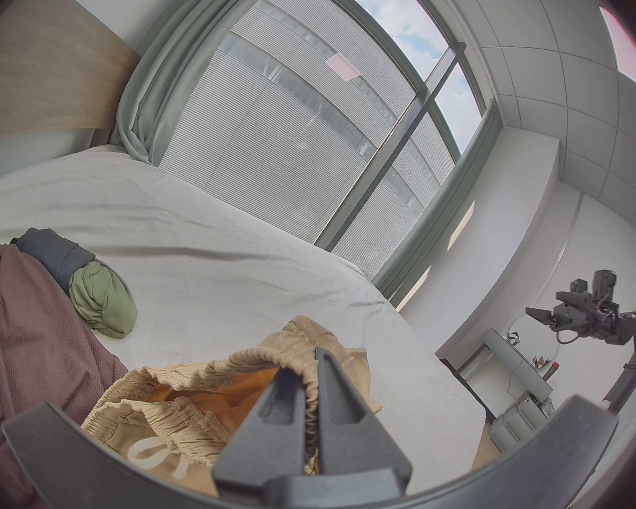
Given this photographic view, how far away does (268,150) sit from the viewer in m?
1.103

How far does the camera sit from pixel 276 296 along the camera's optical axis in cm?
55.2

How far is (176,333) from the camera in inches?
10.26

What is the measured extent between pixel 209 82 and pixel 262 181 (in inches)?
27.62

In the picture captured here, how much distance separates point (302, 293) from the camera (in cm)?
66.8

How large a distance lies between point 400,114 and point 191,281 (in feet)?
6.080

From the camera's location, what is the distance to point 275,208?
4.327ft

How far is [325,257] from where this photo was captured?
52.34 inches

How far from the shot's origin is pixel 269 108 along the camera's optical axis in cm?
97.1

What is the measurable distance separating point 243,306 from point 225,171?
97.4cm

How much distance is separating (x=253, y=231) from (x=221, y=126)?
68.8 centimetres

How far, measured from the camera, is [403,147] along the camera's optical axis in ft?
4.368

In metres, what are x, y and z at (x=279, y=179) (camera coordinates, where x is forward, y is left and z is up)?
(1.232, 0.257, 0.505)

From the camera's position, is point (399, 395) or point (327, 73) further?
point (327, 73)

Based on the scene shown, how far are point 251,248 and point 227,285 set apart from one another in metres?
0.283

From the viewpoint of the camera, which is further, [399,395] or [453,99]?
[453,99]

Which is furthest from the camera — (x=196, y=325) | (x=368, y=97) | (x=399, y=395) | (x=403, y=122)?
(x=403, y=122)

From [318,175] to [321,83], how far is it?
0.647 meters

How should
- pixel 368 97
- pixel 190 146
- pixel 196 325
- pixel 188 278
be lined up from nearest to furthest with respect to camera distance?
pixel 196 325, pixel 188 278, pixel 190 146, pixel 368 97

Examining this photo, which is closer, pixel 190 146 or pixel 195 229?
pixel 195 229

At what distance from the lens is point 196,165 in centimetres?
95.6

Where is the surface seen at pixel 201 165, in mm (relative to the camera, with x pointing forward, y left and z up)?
(966, 698, 535)

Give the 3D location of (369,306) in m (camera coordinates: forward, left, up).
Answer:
(0.990, -0.273, -0.274)
